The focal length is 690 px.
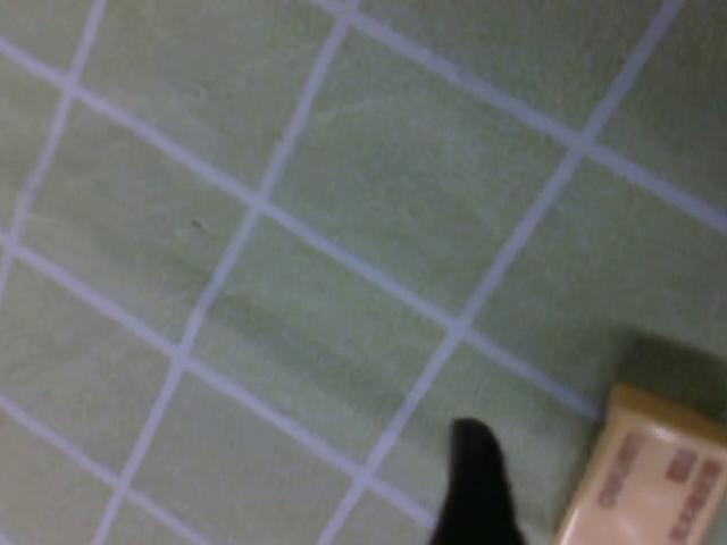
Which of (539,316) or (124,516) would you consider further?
(124,516)

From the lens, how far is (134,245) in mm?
155

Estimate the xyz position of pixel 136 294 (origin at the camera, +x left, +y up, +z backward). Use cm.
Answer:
(5.1, -0.2, -15.8)

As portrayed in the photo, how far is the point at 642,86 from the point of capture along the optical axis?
0.119 m

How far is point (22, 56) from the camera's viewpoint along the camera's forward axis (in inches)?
6.02

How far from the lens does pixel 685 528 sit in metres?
0.121

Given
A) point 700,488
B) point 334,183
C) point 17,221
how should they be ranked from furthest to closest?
point 17,221 > point 334,183 > point 700,488

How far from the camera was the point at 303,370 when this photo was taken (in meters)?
0.150

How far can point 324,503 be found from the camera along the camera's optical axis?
155mm

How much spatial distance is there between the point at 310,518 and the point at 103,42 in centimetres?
11.3

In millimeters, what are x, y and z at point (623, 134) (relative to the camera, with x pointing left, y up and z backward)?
(-46, 27, -122)

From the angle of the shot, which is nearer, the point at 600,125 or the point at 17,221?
the point at 600,125

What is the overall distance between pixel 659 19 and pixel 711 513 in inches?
3.33

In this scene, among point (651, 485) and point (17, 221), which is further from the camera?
point (17, 221)

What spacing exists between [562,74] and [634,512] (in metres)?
0.078

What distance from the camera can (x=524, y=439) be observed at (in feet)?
0.455

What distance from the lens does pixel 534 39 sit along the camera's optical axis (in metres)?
0.123

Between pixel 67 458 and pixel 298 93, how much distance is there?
10.8 centimetres

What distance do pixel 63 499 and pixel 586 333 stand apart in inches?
5.31

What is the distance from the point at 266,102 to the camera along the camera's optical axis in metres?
0.139

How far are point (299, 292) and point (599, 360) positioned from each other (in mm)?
61

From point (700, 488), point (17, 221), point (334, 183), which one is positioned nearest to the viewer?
point (700, 488)

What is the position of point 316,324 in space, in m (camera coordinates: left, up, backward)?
(0.010, -0.008, -0.146)
